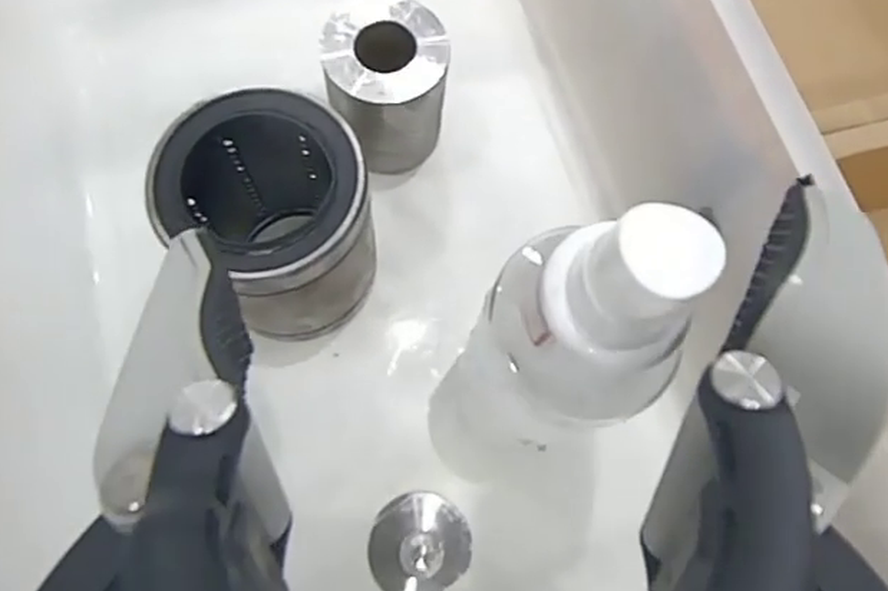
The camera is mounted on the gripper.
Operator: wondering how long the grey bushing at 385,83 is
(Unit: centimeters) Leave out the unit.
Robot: 5.5
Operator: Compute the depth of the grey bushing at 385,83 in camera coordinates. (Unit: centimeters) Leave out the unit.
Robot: 19.7
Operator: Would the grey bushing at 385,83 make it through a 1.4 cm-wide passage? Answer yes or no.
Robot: no
